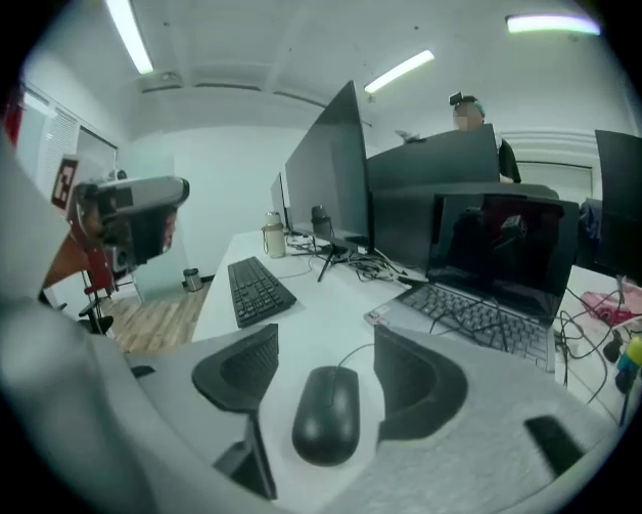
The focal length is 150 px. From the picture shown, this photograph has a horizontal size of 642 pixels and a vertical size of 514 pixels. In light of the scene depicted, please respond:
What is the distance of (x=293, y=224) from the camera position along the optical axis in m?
0.842

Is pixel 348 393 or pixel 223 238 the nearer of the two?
pixel 348 393

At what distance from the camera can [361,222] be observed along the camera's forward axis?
316 mm

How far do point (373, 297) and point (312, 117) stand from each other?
12.620ft

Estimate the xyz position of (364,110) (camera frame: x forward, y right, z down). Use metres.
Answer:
(2.885, 1.094, -3.709)

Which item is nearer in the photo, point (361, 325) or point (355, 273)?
point (361, 325)

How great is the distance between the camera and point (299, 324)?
0.933ft

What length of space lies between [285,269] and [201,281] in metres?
2.561

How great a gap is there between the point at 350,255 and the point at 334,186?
1.100 feet

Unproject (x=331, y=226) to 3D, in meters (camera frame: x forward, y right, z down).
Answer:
(0.442, 0.031, -0.088)

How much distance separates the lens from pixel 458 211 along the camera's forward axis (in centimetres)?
26.5

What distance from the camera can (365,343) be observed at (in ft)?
0.735

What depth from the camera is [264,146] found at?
232.0 centimetres

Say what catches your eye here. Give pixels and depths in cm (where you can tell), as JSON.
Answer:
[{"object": "white desk", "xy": [303, 304], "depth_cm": 34.8}, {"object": "open grey laptop", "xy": [475, 311]}]

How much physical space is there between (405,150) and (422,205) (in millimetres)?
357

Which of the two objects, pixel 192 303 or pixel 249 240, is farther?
pixel 192 303

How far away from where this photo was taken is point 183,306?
1.644 meters

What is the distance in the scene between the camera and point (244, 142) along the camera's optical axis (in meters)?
2.143
